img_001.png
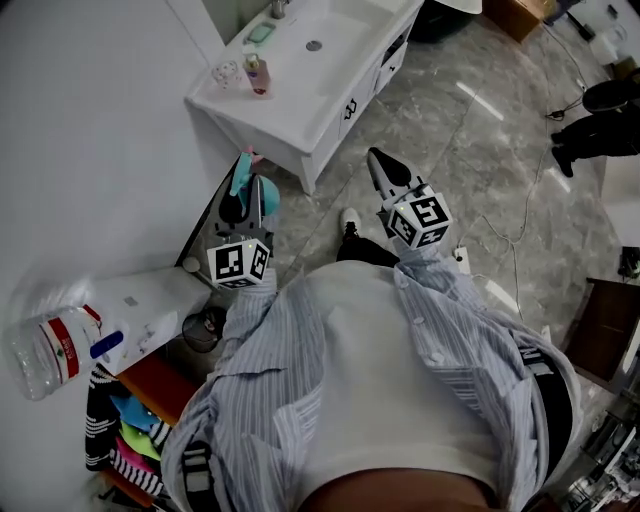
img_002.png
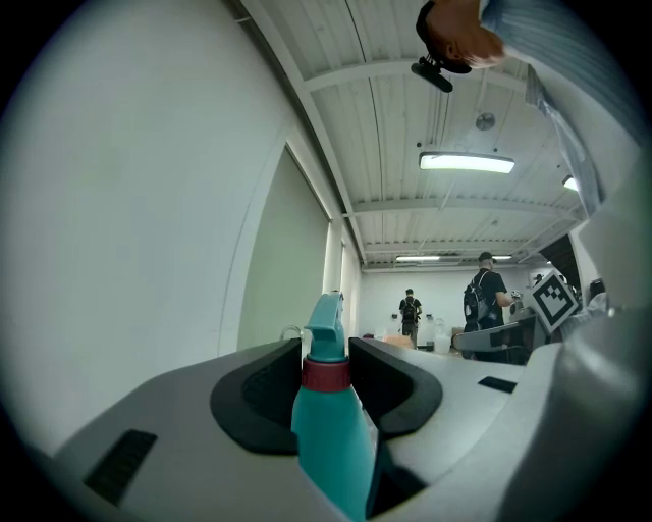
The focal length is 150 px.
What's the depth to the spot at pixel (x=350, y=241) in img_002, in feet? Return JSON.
{"answer_ft": 11.5}
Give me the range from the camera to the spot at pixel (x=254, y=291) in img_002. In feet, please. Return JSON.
{"answer_ft": 3.0}
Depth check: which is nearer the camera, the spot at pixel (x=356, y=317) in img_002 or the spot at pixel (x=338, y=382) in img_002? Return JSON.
{"answer": "spot at pixel (x=338, y=382) in img_002"}
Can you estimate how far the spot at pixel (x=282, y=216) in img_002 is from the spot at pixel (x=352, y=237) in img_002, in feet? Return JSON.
{"answer_ft": 8.6}
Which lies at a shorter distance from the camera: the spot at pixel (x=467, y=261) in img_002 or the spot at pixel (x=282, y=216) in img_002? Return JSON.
{"answer": "spot at pixel (x=282, y=216) in img_002"}
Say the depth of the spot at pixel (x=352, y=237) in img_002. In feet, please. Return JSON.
{"answer_ft": 12.0}
